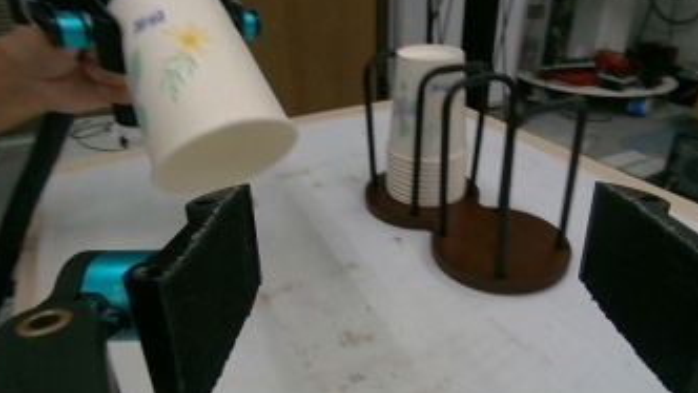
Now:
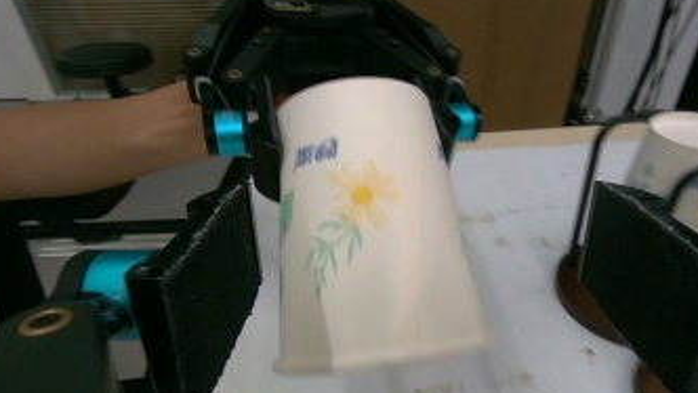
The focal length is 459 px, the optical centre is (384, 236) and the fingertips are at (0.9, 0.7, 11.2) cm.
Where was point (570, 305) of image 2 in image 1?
[378, 212]
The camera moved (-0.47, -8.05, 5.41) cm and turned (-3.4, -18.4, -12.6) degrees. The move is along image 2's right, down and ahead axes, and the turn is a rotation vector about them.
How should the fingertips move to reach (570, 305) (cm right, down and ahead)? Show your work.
Same point in image 1: (378, 212)
Lens distortion: small
Without the rotation = (378, 212) rotated by (3.4, 18.4, 12.6) degrees = (538, 199)
Disparity in y = 199 - 305 = -106 px
Pixels from centre = 199 - 236 = -37 px
Depth = (focal length * move down - pixels from centre * move ahead) / disparity = (459 * (-8.05) - (-37) * 5.41) / (-106) = (-3694.95 - (-200.17)) / (-106) = -3494.78 / (-106) = 33.0 cm
Right of the camera ~ 13.5 cm
Down from the camera ~ 5.0 cm
From the fingertips = (right, down, depth) - fingertips = (13.5, 5.0, 33.0) - (0.9, 0.7, 11.2) = (12.6, 4.3, 21.8) cm
If I closed now, would that point be between the fingertips? no
